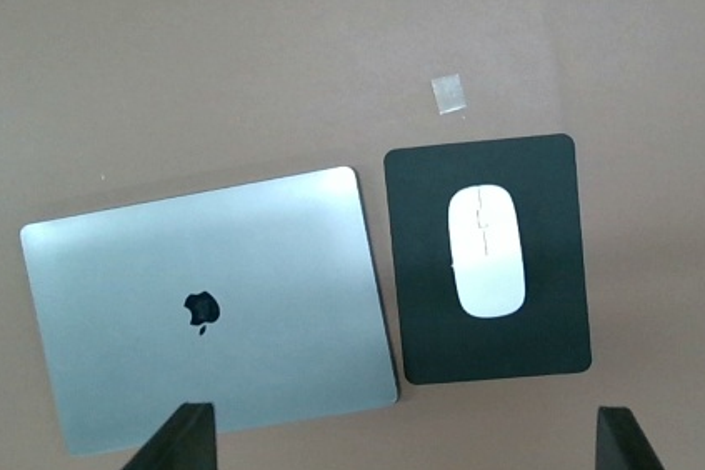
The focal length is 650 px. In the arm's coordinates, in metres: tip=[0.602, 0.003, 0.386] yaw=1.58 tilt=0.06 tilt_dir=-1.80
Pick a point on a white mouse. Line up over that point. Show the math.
White mouse: pixel (482, 219)
Spot straight below the gripper: (462, 217)
Gap right in the picture ≈ 0.017 m
Gap up in the picture ≈ -0.002 m
Picture right, in the arm's axes = (cos(yaw), sin(yaw)) = (cos(1.58), sin(1.58)) = (-0.009, 1.000)
Picture up, in the arm's axes = (-sin(yaw), cos(yaw)) = (-1.000, -0.009)
Move = gap right · picture right + gap up · picture up = 0.017 · (-0.009, 1.000) + (-0.002) · (-1.000, -0.009) = (0.002, 0.017) m
Goal = tip + move = (0.602, 0.003) + (0.002, 0.017) = (0.604, 0.020) m
Length of the move = √(0.002² + 0.017²) = 0.017 m
Lined up to begin with (within 0.02 m)? 0.017 < 0.02, so yes
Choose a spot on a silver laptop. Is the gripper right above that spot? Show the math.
Silver laptop: pixel (234, 295)
Spot straight below the gripper: (462, 217)
Gap right in the picture ≈ -0.199 m
Gap up in the picture ≈ -0.066 m
Picture right, in the arm's axes = (cos(yaw), sin(yaw)) = (cos(1.58), sin(1.58)) = (-0.009, 1.000)
Picture up, in the arm's axes = (-sin(yaw), cos(yaw)) = (-1.000, -0.009)
Move = gap right · picture right + gap up · picture up = -0.199 · (-0.009, 1.000) + (-0.066) · (-1.000, -0.009) = (0.068, -0.198) m
Goal = tip + move = (0.602, 0.003) + (0.068, -0.198) = (0.670, -0.195) m
Length of the move = √(0.068² + (-0.198)²) = 0.209 m
Lined up (within 0.02 m)? 0.209 ≥ 0.02, so no
